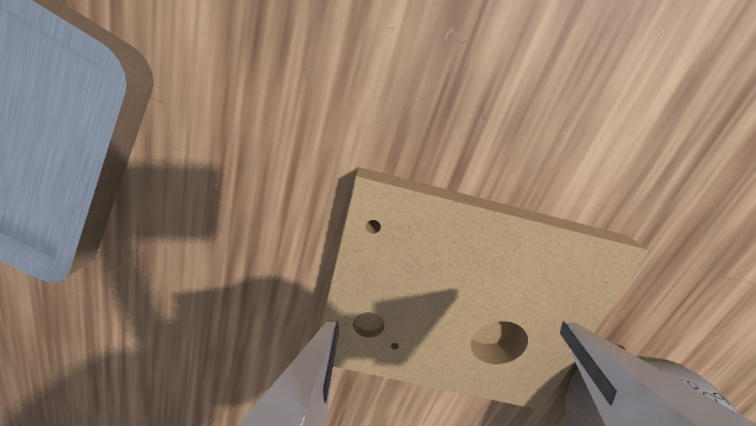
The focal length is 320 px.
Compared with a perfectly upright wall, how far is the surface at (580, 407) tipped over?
Around 0°.

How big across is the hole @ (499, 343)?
Around 2.9 cm.

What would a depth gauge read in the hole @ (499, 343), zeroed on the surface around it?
Around 1.4 cm.

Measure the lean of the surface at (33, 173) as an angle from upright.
Around 90°.

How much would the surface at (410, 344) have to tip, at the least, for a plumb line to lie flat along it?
Around 90°.

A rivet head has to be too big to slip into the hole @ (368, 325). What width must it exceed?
Around 1.6 cm.

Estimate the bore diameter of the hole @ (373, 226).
Around 0.7 cm.

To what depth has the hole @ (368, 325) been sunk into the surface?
Around 0.5 cm.

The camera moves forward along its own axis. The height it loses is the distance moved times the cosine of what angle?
Around 23°.

